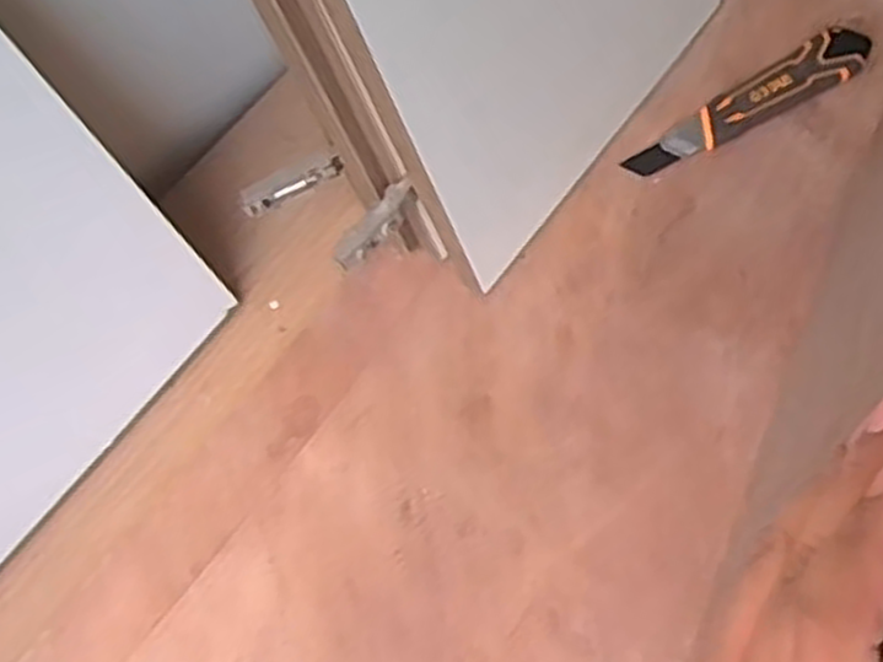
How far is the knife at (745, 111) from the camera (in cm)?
81.4
